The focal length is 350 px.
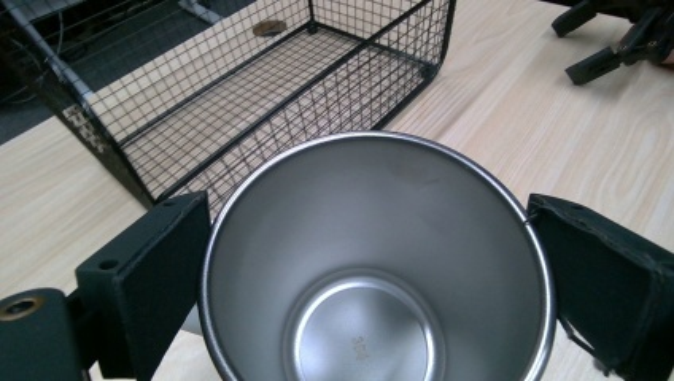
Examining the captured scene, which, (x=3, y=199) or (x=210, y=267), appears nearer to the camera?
(x=210, y=267)

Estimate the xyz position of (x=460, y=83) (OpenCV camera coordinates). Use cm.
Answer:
(13.6, -11.9, 38.2)

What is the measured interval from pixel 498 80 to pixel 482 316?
353 mm

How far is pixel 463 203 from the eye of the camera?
0.100 meters

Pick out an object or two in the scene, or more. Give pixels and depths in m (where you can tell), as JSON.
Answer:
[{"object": "wire basket", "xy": [240, 88]}, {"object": "small dark disc", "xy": [267, 26], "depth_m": 0.494}, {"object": "steel cup", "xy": [374, 262], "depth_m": 0.123}]

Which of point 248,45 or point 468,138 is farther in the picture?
point 248,45

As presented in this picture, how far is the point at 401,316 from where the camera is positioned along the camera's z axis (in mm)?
116

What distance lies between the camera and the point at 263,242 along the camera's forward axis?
10.1 cm

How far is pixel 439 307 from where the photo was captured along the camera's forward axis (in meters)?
0.110

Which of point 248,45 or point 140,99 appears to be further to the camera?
point 248,45

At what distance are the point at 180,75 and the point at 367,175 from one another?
0.415 m

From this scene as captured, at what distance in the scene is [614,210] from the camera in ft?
0.879

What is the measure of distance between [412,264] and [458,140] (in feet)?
0.793

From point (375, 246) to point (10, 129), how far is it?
1.891 meters

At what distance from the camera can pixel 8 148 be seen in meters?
0.377

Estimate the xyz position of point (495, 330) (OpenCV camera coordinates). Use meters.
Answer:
(0.042, 0.037, 0.091)

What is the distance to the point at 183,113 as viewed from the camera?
0.386 m

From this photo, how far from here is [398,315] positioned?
116 millimetres
